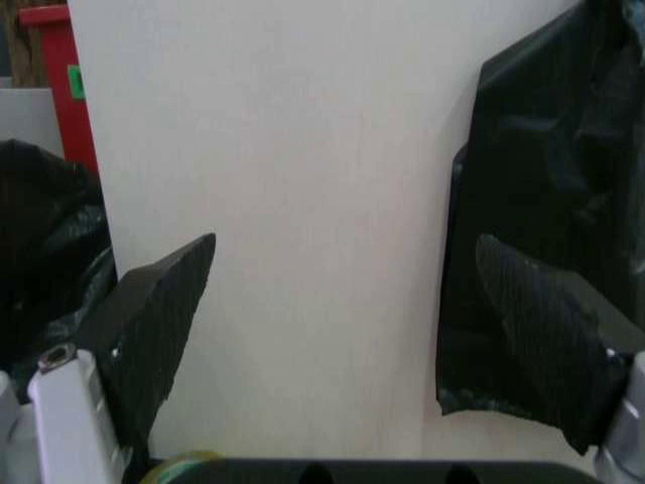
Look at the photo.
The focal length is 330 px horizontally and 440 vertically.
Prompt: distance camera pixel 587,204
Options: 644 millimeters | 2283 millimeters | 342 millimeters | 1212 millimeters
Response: 342 millimeters

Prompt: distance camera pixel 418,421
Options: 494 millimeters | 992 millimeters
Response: 494 millimeters

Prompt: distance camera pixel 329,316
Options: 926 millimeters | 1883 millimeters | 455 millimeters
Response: 455 millimeters

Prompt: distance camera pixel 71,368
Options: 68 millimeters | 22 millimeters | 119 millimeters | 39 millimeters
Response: 68 millimeters

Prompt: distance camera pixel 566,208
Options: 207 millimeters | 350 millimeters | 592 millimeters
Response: 350 millimeters

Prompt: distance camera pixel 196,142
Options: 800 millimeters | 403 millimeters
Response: 403 millimeters

